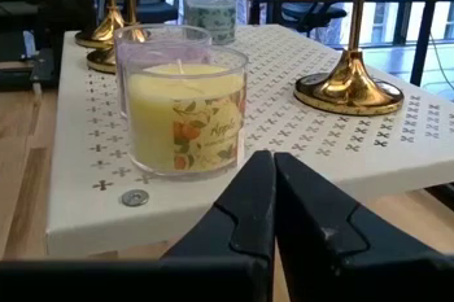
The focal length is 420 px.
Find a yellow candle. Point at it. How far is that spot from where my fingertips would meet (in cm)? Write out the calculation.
Where the fingertips would meet: pixel (279, 167), depth ≈ 10.9 cm
Yellow candle: pixel (186, 113), depth ≈ 15.6 cm
Forward = object depth - fingertip depth = 15.6 - 10.9 = 4.7 cm
Right of the fingertips ≈ -3.0 cm
Down from the fingertips ≈ -1.2 cm
Total distance = √(forward² + right² + down²) = √(4.7² + (-3.0)² + (-1.2)²) = 5.7 cm
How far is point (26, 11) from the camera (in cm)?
106.7
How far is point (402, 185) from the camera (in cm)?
18.2
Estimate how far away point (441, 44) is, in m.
4.70
